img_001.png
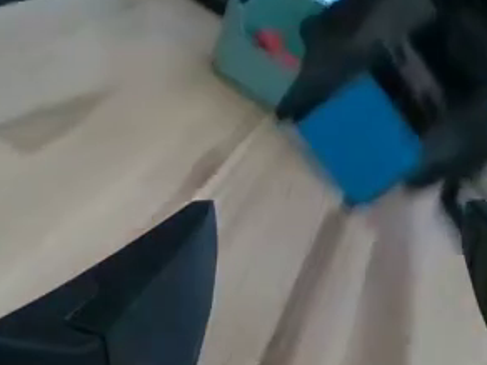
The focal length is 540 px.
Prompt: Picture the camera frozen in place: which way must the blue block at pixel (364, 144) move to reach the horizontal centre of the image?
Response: left

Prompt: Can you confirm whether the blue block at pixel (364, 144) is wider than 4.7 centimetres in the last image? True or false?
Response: false

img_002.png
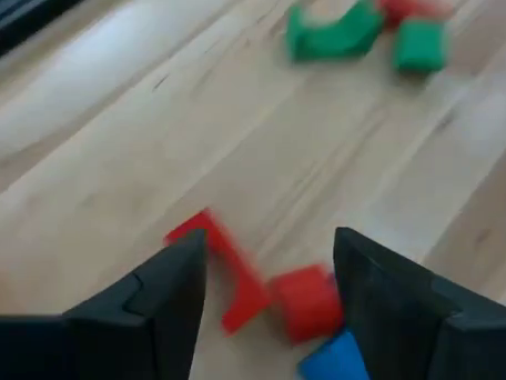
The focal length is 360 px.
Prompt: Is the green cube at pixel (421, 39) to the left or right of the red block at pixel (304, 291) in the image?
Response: right

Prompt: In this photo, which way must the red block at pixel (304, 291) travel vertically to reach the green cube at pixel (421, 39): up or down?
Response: up

